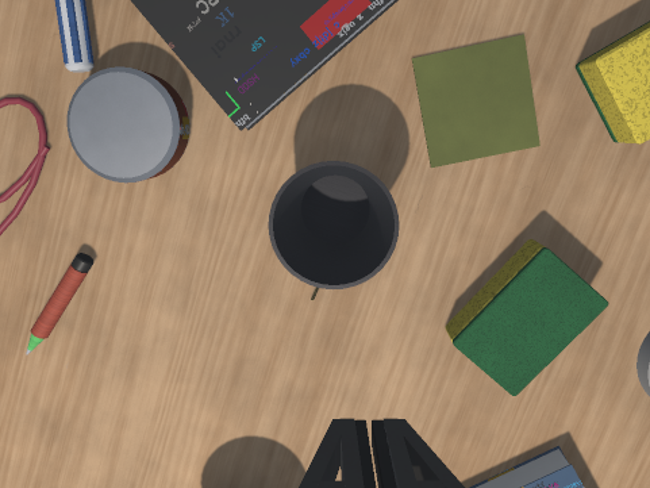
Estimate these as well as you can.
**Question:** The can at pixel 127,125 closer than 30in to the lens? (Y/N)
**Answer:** Y

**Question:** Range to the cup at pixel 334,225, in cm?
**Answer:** 43.5cm

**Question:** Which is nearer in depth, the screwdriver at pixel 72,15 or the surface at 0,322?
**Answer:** the screwdriver at pixel 72,15

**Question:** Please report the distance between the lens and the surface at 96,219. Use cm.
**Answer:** 44.5cm

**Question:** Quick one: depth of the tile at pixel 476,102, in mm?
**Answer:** 412mm

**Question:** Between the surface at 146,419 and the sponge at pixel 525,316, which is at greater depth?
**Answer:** the surface at 146,419

